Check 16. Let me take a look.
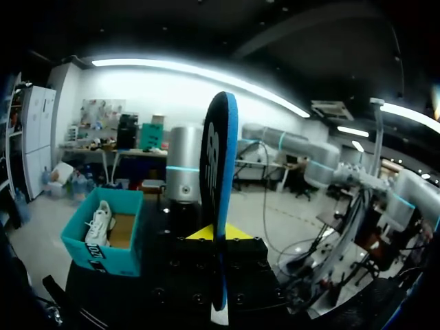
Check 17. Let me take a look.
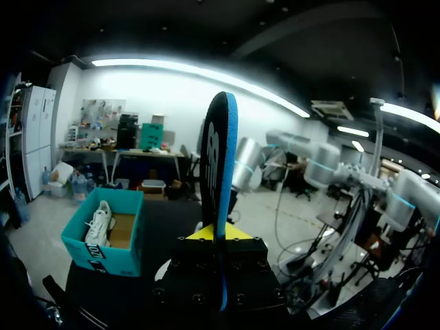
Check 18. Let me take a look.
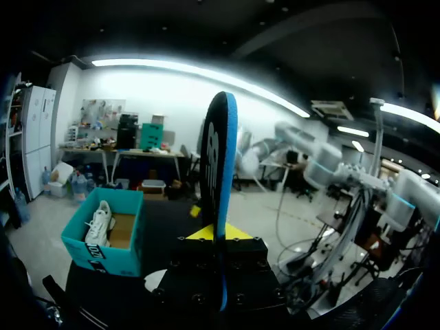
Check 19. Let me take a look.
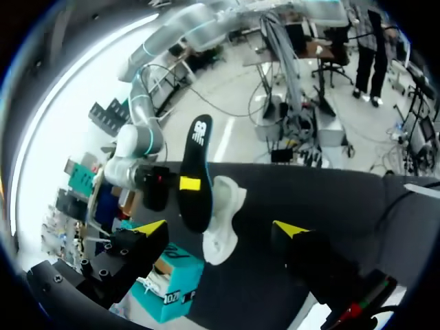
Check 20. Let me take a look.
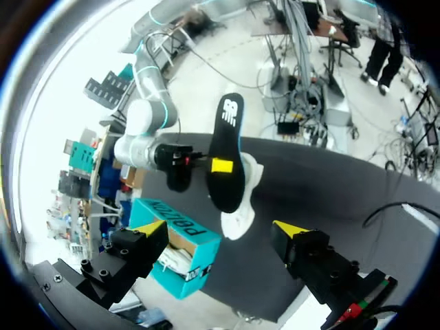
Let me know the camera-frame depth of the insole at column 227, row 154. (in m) 0.29
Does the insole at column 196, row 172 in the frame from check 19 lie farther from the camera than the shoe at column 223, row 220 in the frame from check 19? no
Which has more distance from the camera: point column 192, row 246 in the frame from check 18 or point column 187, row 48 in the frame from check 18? point column 187, row 48 in the frame from check 18
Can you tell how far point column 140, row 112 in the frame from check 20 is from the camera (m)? 0.34
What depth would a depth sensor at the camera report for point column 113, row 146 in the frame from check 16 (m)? 2.02
